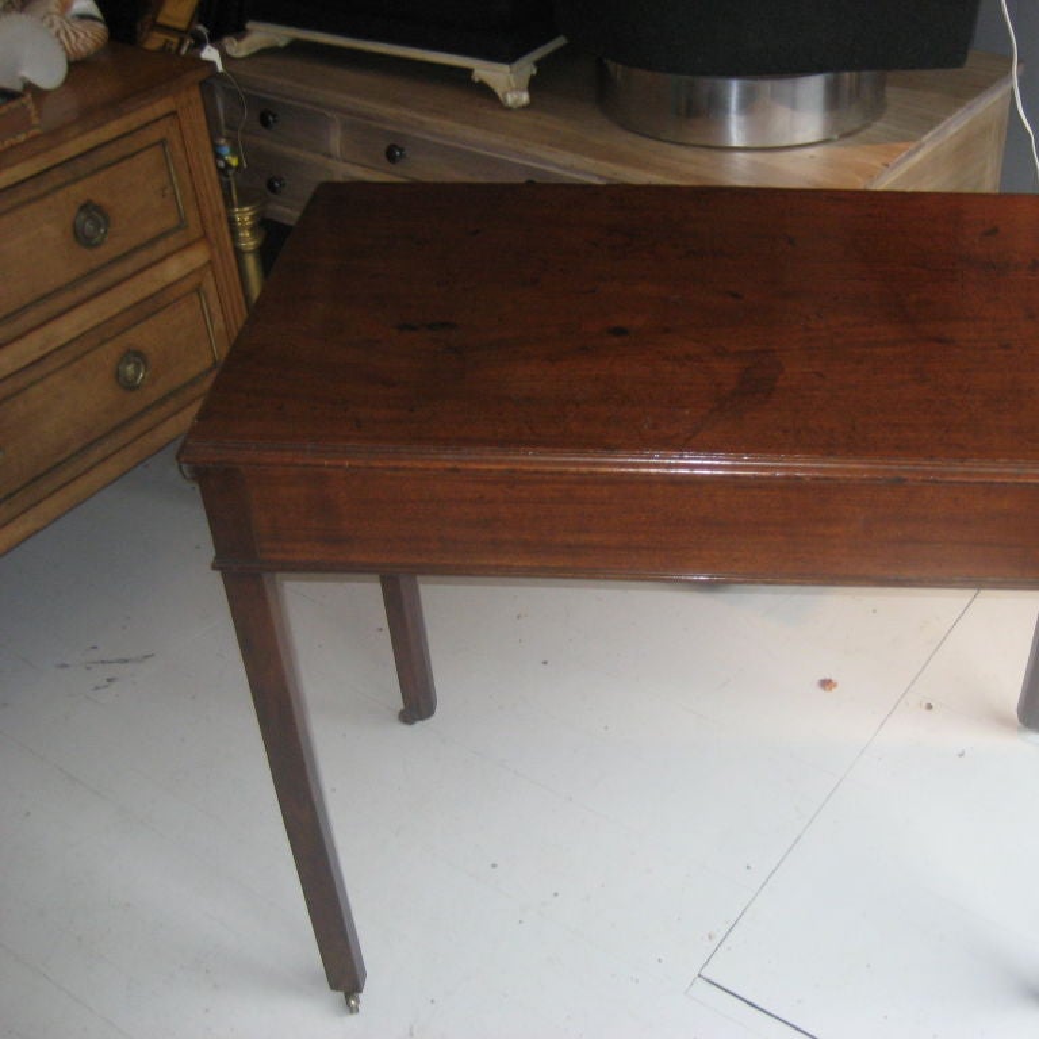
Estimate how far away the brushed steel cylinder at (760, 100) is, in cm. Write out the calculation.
Endpoints: (600, 102), (882, 115)
Actual size ≈ 32.3 cm
Size in the image = √((882 − 600)² + (115 − 102)²) = 282 px
Focal length ≈ 1360 px
Depth = focal length × actual size / size in the image = 1360 × 32.3 / 282 = 155.8 cm
